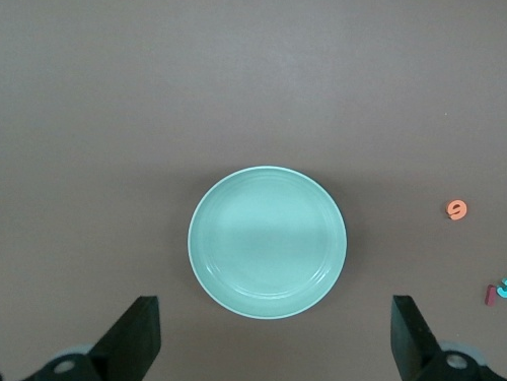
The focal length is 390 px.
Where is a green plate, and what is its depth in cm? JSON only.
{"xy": [268, 243], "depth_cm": 51.5}
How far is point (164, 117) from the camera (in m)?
0.494
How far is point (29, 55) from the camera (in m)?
0.480
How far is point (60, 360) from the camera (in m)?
0.104
